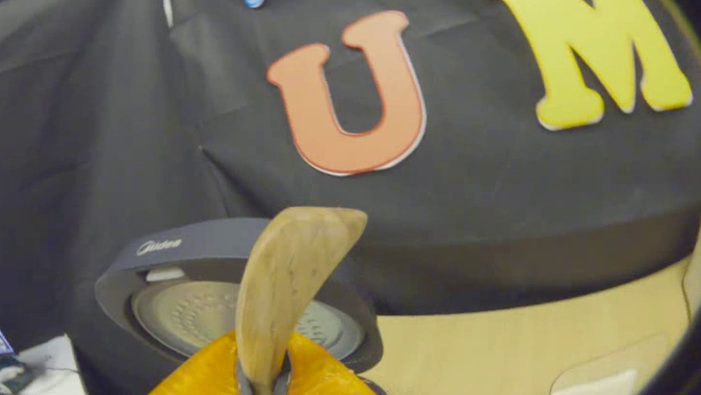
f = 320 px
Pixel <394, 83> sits 52.8 cm from the camera.
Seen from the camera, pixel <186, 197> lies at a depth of 79.5 cm.
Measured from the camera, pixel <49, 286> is 59.7 cm away.
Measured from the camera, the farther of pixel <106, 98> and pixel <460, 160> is pixel <106, 98>.
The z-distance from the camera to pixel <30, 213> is 59.1 cm.
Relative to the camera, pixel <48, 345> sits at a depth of 53.0 cm.
